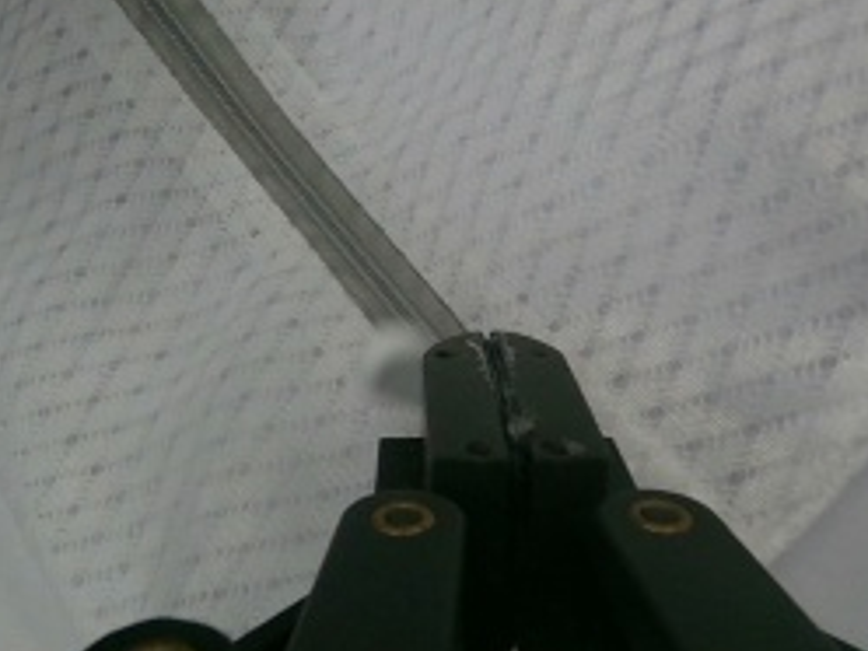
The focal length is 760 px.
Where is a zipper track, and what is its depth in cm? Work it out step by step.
Pixel: (281, 148)
Edges: (247, 164), (293, 126)
Apparent span = √((293 − 247)² + (164 − 126)²) = 60 px
Physical span ≈ 1.2 cm
Distance = focal length × physical span / apparent span = 760 × 1.2 / 60 = 15.2 cm
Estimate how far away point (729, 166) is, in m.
0.121
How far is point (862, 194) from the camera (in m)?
0.113
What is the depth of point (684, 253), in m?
0.119
